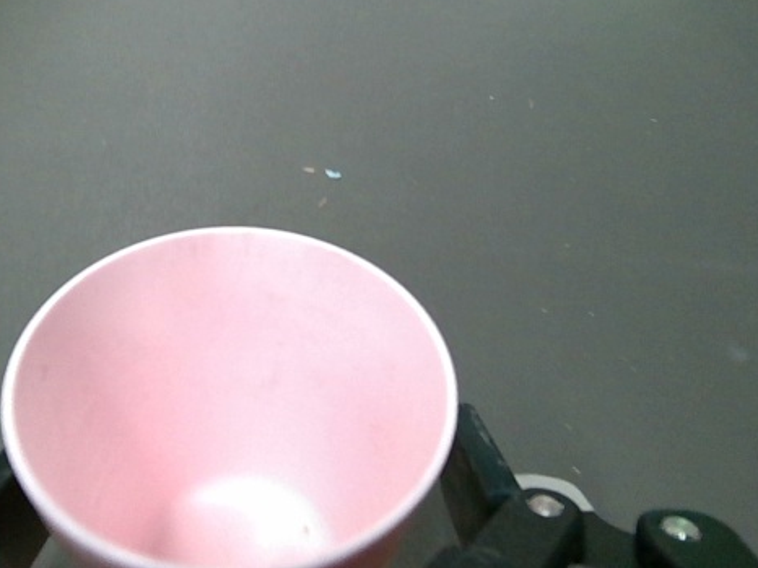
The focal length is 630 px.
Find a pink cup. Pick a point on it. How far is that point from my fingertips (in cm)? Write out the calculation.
Where the fingertips would meet: at (260, 448), depth ≈ 16.4 cm
Pink cup: at (231, 397), depth ≈ 15.6 cm
Ahead = object depth - fingertip depth = 15.6 - 16.4 = -0.8 cm
Right of the fingertips ≈ -0.7 cm
Down from the fingertips ≈ -1.6 cm
Total distance = √(ahead² + right² + down²) = √((-0.8)² + (-0.7)² + (-1.6)²) = 1.9 cm
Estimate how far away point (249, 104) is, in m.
0.305
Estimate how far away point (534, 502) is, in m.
0.108
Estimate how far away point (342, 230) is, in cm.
24.8
